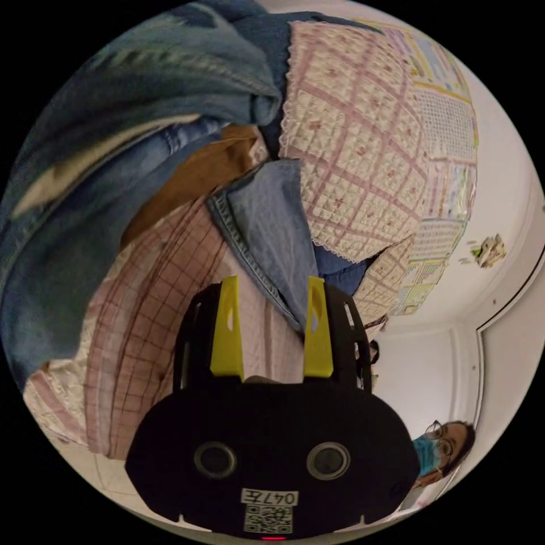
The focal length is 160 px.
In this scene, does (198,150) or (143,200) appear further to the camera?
(198,150)

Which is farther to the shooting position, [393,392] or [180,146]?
[393,392]

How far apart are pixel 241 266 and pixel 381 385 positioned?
438.6cm

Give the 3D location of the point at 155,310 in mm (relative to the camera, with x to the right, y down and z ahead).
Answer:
(-145, 40, 163)

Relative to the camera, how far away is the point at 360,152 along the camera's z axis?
1.386 feet

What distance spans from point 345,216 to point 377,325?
7.140 feet

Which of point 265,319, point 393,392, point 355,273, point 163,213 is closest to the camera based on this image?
point 163,213

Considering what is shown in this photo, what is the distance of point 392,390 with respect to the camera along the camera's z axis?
8.328ft

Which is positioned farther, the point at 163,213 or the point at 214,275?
the point at 214,275

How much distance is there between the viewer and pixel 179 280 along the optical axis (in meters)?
0.199

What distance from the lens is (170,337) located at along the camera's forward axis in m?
0.175

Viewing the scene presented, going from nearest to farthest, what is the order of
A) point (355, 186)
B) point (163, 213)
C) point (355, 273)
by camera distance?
point (163, 213) → point (355, 186) → point (355, 273)

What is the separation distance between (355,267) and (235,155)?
105.1cm

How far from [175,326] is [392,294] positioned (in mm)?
1759

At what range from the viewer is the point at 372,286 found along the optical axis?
1175 millimetres

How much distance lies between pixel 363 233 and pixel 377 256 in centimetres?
39.9

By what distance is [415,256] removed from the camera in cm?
146.5

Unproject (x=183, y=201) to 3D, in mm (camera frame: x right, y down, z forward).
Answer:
(-138, -115, 204)

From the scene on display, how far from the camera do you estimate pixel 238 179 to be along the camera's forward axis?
0.297 metres

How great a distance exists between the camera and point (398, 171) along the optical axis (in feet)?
1.577

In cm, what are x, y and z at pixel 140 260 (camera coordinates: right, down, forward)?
(-15.8, -2.0, 15.0)

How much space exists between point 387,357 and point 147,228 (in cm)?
458.5

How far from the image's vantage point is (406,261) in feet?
3.434
